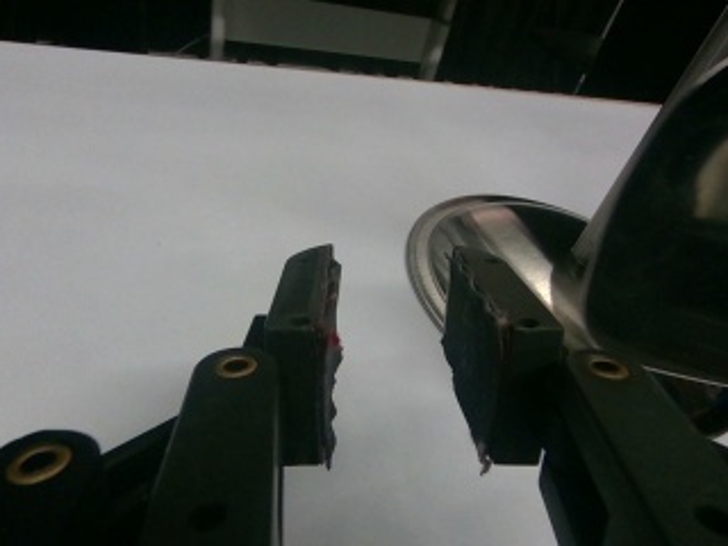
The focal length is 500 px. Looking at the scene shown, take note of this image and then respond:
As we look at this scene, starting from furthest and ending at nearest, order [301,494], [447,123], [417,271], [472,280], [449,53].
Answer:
[449,53], [447,123], [417,271], [301,494], [472,280]

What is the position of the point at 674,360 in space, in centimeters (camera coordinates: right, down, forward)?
(9.5, 2.7, 15.4)

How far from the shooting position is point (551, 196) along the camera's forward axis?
0.295m

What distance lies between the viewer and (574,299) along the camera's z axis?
212mm

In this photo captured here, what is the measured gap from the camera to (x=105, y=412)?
0.132 meters

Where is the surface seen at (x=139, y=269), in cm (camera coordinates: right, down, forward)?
(-8.1, -0.1, 17.5)

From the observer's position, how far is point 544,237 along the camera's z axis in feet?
0.795

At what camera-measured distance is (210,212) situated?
8.25 inches

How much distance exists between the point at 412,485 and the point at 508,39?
193.6 cm

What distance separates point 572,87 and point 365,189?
1903mm

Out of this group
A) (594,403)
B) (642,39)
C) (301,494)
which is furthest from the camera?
(642,39)

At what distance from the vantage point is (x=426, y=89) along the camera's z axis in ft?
1.280

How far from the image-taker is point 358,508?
12.8cm

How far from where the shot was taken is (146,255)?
0.594 ft

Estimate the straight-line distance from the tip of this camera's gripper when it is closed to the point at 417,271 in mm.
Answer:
94

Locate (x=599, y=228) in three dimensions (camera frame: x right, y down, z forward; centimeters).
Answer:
(10.1, -1.9, 21.6)

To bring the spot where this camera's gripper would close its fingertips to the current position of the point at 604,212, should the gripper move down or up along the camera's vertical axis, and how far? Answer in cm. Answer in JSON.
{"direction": "up", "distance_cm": 2.7}

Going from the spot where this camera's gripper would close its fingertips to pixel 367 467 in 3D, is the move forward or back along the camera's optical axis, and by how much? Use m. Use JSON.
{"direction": "forward", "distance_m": 0.026}

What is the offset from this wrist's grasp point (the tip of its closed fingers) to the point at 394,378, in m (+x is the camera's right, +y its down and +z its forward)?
(0.004, 0.033, 0.052)

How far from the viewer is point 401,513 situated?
13.0 cm

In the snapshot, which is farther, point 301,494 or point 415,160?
point 415,160

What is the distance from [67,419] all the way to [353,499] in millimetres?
79

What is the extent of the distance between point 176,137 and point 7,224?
96mm

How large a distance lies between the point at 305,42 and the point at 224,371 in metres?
1.724

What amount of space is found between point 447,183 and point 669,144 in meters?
0.144

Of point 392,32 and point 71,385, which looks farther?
point 392,32
